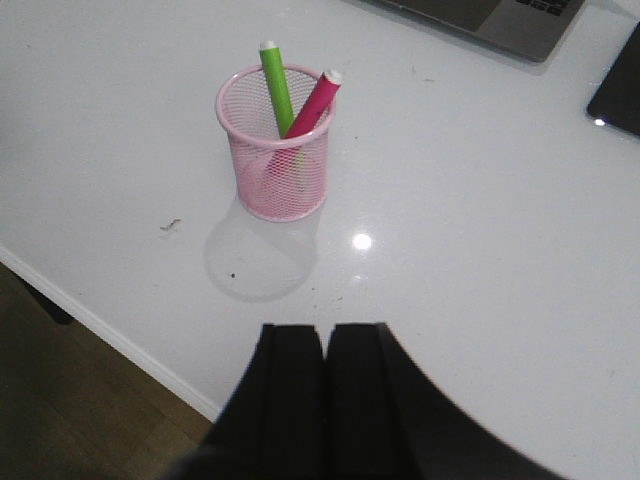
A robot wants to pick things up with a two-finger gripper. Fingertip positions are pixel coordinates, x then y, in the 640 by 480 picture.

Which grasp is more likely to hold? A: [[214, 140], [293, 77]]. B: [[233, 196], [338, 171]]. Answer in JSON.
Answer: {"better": "A", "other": "slips"}

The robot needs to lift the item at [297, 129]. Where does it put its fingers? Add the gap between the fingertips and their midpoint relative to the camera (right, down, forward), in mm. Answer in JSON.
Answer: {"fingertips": [[221, 150], [305, 92]], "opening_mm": 86, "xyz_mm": [-39, -81, 370]}

